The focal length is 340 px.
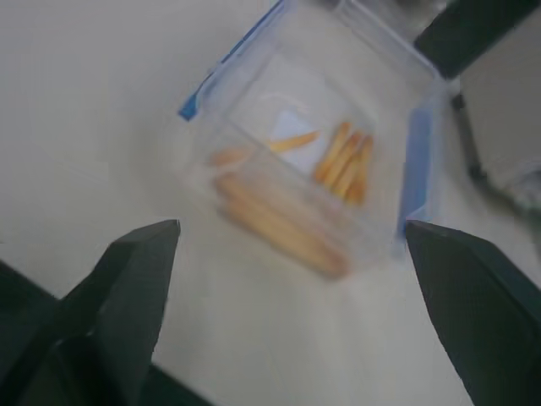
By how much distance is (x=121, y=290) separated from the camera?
0.206 feet

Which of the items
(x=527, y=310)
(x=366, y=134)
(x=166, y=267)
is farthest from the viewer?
(x=366, y=134)

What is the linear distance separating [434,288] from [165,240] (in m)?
0.073

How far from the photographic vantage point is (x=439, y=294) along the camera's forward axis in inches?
3.32

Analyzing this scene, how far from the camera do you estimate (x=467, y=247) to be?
7.2 centimetres

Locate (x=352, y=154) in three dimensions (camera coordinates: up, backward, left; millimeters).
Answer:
(41, -276, -68)

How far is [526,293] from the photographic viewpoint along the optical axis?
0.200 feet

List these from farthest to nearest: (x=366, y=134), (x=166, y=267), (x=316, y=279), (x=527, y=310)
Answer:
1. (x=366, y=134)
2. (x=316, y=279)
3. (x=166, y=267)
4. (x=527, y=310)

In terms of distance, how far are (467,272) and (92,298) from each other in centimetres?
7.6

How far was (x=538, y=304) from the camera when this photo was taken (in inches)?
2.32

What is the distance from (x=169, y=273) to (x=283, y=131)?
0.605 ft

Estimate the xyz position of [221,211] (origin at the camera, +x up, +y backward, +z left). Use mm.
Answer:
(-5, -198, 29)

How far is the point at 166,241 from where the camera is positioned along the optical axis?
9.3 centimetres

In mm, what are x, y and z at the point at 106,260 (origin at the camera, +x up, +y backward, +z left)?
(-12, -69, 34)

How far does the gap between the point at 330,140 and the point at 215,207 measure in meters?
0.128

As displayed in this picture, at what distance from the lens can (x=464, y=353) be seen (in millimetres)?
73

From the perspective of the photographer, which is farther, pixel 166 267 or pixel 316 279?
pixel 316 279

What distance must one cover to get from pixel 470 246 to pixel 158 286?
0.074 m

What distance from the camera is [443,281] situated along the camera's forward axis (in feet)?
0.271

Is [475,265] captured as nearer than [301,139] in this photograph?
Yes

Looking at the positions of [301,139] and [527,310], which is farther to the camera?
[301,139]

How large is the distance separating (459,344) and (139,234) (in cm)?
8.0

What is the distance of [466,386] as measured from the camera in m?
0.071
